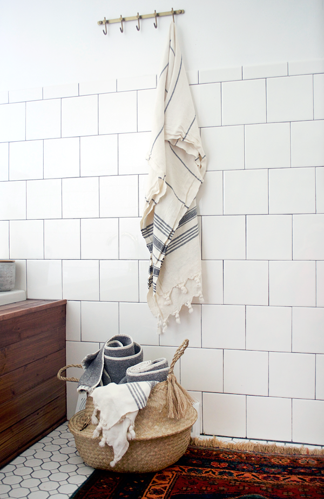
2 ft of clearance, enough for the woven seagrass basket at (148, 431)? Format: JSON
Answer: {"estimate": true}
